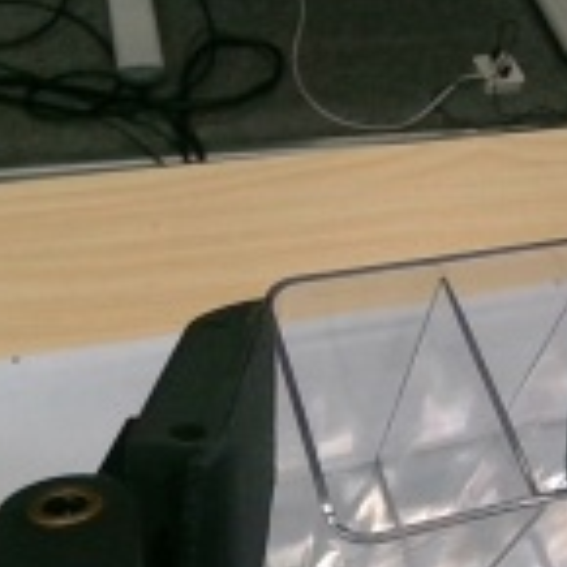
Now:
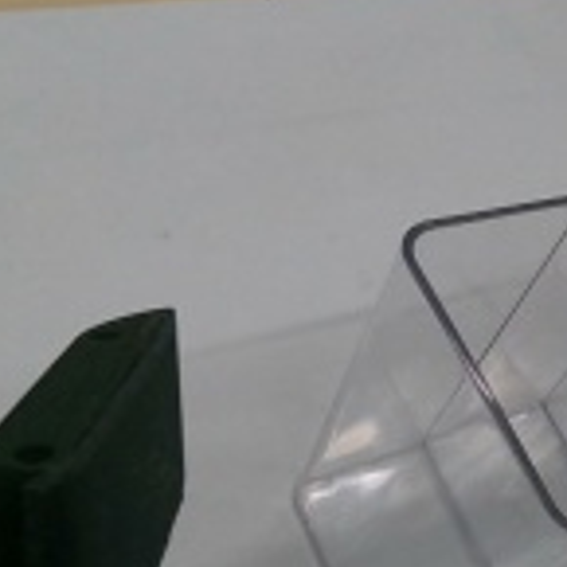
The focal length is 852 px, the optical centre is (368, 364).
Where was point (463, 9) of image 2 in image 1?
out of view
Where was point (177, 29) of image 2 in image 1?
[471, 326]
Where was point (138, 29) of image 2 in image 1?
[433, 328]
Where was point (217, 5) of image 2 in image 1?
[508, 294]
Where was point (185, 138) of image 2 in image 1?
[482, 469]
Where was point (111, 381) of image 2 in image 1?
on the gripper
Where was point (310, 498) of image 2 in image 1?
out of view
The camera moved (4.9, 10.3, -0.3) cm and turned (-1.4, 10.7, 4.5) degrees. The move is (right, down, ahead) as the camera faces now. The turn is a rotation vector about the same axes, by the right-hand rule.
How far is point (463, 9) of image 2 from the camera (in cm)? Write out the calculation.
In image 1: out of view, so can't triangulate
Estimated depth ≈ 37.0 cm
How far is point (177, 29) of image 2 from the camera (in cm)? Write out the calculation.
In image 1: (471, 326)
Lens distortion: small
Corrected for the turn = (471, 326) rotated by (1.4, -10.7, -4.5) degrees = (307, 304)
Parallax in y = 304 - 29 = 275 px
Pixels from centre = 304 - 364 = -60 px
Depth = (focal length · move down - pixels from centre · move ahead) / parallax = (852 · 10.3 - (-60) · (-0.3)) / 275 = (8775.6 - 18) / 275 = 8757.6 / 275 = 31.8 cm
